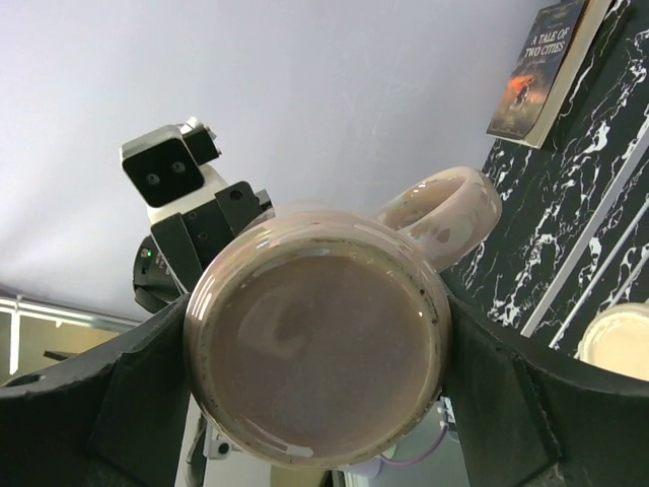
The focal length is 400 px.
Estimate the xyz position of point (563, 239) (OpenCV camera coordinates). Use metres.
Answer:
(0.305, -0.010, 0.511)

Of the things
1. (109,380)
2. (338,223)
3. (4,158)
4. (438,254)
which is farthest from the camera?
(4,158)

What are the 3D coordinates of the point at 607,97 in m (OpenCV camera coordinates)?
(0.353, -0.190, 0.496)

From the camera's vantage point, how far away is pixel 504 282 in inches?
23.69

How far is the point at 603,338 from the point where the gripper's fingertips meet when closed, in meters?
0.267

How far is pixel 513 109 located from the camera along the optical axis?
0.650 metres

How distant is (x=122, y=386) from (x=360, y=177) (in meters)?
0.712

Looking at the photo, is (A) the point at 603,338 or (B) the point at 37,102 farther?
(B) the point at 37,102

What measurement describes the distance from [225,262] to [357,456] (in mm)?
70

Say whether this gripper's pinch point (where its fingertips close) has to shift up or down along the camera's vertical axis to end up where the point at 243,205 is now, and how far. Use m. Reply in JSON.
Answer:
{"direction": "up", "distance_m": 0.046}

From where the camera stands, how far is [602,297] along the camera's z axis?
43.6 cm

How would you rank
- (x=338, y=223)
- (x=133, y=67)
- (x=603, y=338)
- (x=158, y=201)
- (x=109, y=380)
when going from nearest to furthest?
1. (x=109, y=380)
2. (x=338, y=223)
3. (x=158, y=201)
4. (x=603, y=338)
5. (x=133, y=67)

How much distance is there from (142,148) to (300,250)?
0.190 metres

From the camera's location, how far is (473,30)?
675mm

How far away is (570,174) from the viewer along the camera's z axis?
52.7cm

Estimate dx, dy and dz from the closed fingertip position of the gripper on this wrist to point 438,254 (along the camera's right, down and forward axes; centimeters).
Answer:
(4.5, -1.7, 0.5)

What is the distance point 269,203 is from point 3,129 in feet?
2.284

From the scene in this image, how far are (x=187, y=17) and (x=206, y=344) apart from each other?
2.269 feet

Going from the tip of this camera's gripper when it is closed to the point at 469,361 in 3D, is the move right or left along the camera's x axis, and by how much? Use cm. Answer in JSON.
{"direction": "right", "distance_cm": 4.2}

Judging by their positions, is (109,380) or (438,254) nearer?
(109,380)

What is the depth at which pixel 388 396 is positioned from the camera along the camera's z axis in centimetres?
11.9

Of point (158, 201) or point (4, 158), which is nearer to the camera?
point (158, 201)

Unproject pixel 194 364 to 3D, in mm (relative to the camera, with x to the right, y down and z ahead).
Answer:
(-38, 33, 111)

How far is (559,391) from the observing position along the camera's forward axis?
68 mm

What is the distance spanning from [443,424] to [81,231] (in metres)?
0.757

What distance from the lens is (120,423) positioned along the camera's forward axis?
0.080m

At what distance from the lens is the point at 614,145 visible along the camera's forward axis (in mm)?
470
